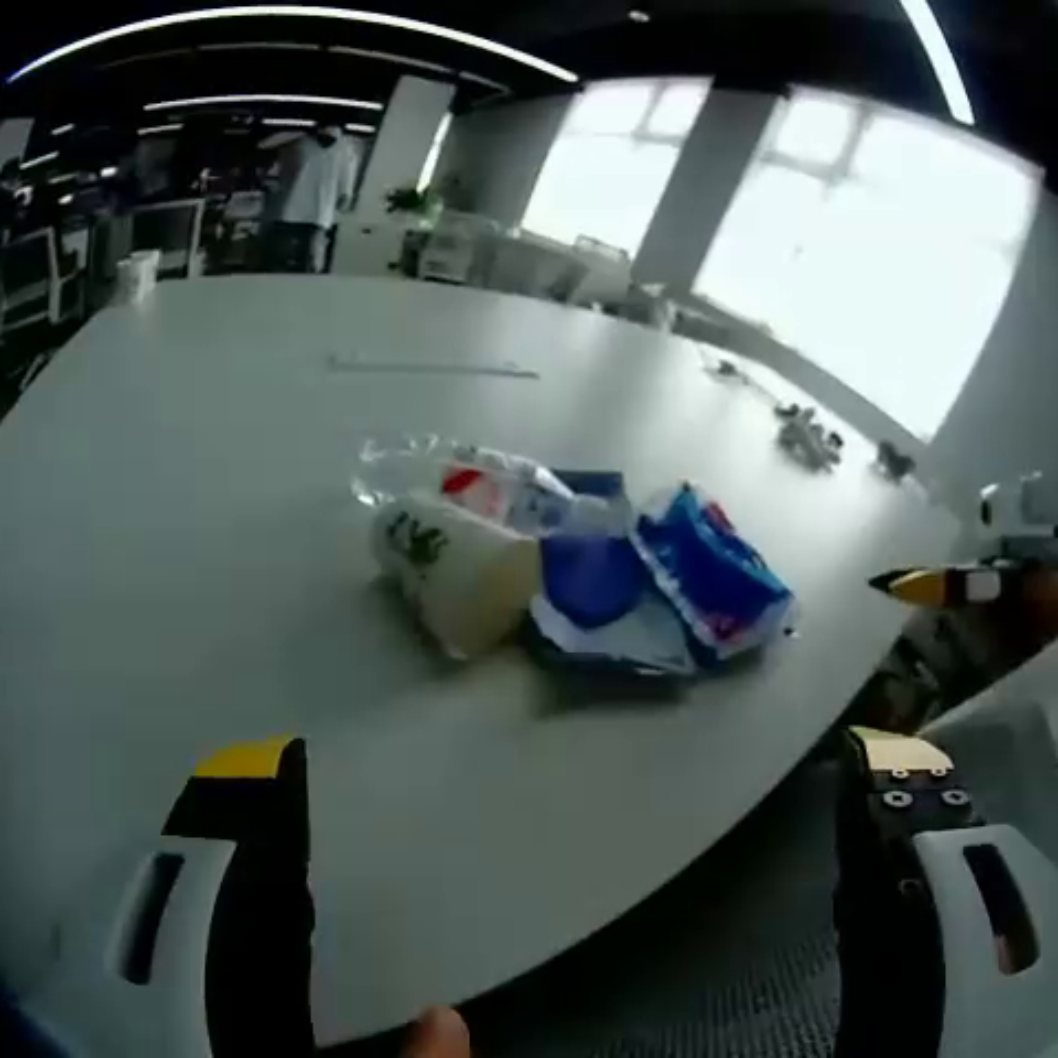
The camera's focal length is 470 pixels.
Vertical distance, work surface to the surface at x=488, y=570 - 5.9 cm
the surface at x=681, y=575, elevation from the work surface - 2.4 cm
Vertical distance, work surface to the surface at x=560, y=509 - 3.9 cm
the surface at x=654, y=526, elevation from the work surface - 3.2 cm
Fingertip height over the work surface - 10.1 cm
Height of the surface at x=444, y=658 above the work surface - 0.0 cm
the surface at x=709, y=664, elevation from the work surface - 0.0 cm
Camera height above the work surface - 21.3 cm
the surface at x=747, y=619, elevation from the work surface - 3.7 cm
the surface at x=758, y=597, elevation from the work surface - 4.9 cm
